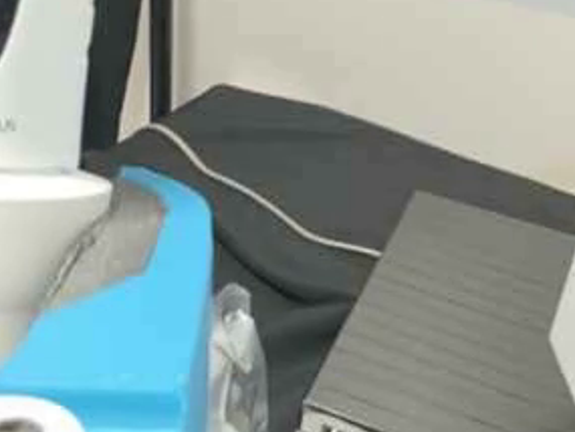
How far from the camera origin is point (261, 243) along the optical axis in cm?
87.4

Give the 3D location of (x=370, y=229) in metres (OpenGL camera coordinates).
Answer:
(0.085, -0.013, -0.909)

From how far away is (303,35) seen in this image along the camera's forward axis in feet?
3.602

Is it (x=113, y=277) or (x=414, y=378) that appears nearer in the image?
(x=113, y=277)

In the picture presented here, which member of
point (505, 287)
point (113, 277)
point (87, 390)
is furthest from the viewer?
point (505, 287)

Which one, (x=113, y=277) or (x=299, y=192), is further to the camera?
(x=299, y=192)

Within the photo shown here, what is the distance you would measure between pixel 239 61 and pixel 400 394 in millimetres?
724

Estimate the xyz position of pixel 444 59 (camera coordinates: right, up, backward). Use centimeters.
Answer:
(18.3, 18.2, -100.7)

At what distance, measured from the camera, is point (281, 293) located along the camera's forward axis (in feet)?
2.712

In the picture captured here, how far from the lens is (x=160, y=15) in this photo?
1.187 meters

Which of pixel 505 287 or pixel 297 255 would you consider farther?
pixel 297 255

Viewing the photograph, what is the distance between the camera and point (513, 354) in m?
0.574

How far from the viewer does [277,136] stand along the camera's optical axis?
42.23 inches

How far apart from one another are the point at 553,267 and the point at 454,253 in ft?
0.235

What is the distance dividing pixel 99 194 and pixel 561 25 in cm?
88.4

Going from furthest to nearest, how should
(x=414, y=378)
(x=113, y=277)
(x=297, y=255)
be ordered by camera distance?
(x=297, y=255), (x=414, y=378), (x=113, y=277)

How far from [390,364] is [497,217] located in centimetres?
20.0

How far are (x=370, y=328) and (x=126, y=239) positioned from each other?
1.587 feet

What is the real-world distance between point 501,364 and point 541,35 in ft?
1.605

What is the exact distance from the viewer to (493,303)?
613 mm

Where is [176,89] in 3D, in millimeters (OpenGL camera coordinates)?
(-161, 183, -1264)

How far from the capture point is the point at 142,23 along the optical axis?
1.235 meters

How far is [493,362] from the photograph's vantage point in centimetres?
56.6
